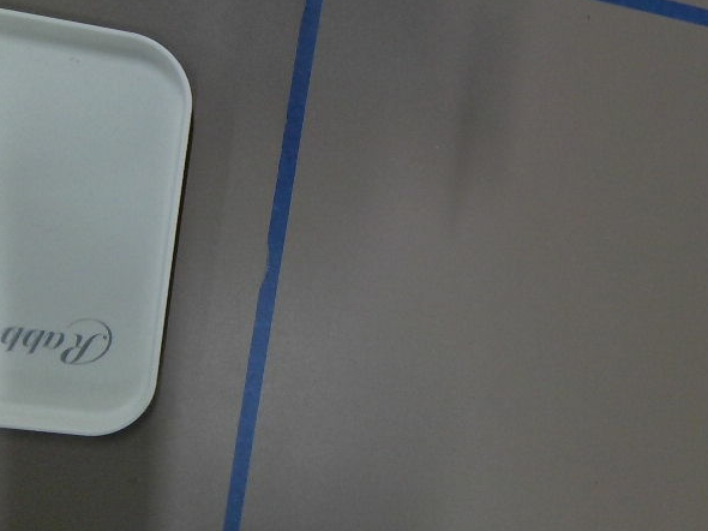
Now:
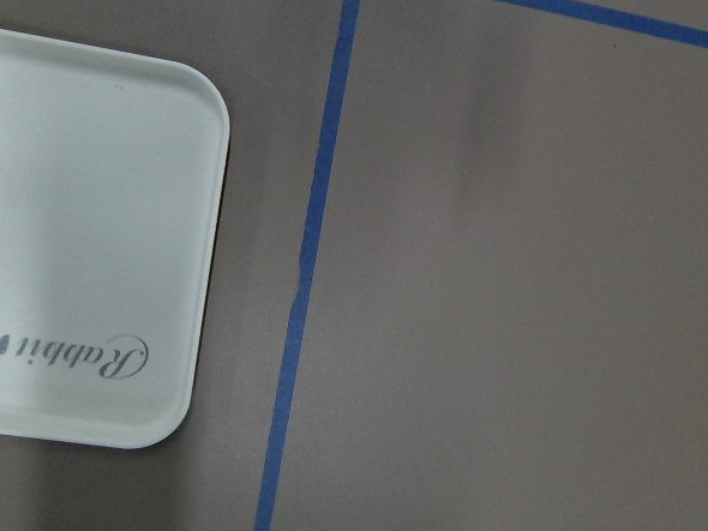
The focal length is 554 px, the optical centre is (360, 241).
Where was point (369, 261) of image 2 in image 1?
[339, 240]
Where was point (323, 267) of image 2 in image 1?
[292, 247]
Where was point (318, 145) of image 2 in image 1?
[285, 121]
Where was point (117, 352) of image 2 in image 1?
[78, 337]
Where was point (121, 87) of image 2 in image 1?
[77, 60]
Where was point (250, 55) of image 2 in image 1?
[212, 27]
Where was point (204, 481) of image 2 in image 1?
[173, 467]
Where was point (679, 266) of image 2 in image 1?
[654, 243]
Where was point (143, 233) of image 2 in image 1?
[103, 213]
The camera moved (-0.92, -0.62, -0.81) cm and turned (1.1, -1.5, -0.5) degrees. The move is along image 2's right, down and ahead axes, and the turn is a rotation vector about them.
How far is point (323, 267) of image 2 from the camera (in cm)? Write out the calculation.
Match in image 1: (292, 247)
Lens distortion: small
Corrected for the turn = (292, 247) rotated by (-1.1, 1.5, 0.5) degrees = (307, 257)
Shift in x = 307 − 323 = -16 px
Pixels from centre = 307 − 360 = -53 px
Depth = (focal length × move right − pixels from centre × move ahead) ÷ shift = (554 × (-0.92) − (-53) × (-0.81)) ÷ (-16) = (-509.68 − 42.93) ÷ (-16) = -552.61 ÷ (-16) = 34.5 cm
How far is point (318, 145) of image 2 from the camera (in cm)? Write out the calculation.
Match in image 1: (285, 121)
Lens distortion: small
Corrected for the turn = (285, 121) rotated by (-1.1, 1.5, 0.5) degrees = (301, 132)
Shift in x = 301 − 318 = -17 px
Pixels from centre = 301 − 360 = -59 px
Depth = (focal length × move right − pixels from centre × move ahead) ÷ shift = (554 × (-0.92) − (-59) × (-0.81)) ÷ (-17) = (-509.68 − 47.79) ÷ (-17) = -557.47 ÷ (-17) = 32.8 cm
